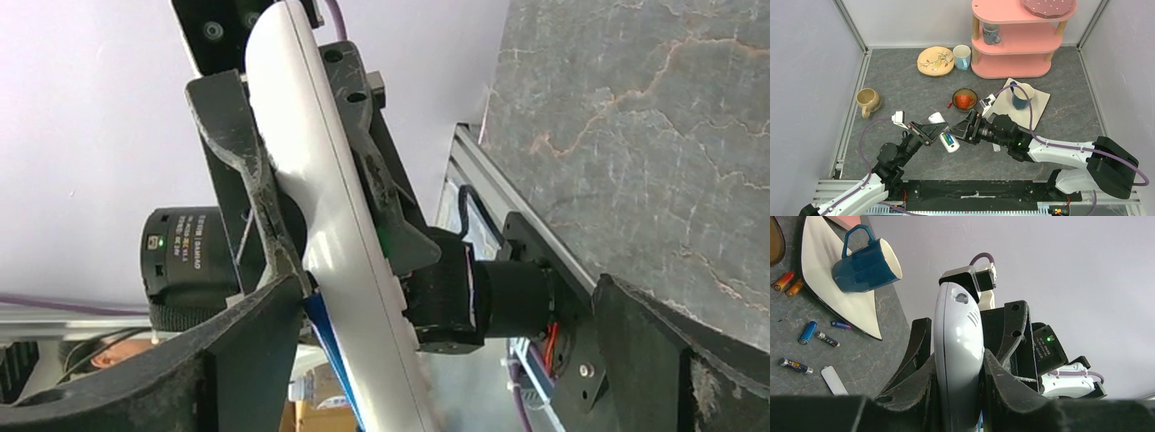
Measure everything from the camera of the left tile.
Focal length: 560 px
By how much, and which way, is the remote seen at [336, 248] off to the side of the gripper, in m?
left by 0.027 m

